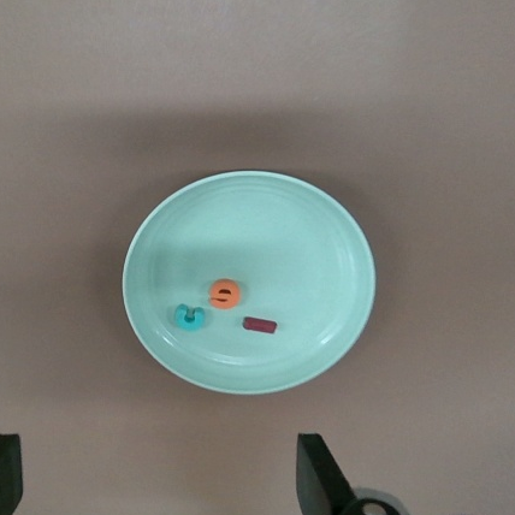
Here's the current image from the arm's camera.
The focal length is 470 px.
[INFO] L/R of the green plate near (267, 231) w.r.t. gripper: right
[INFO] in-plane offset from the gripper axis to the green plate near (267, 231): right 2.8 in / up 2.8 in
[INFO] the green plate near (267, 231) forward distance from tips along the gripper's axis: 8.3 in
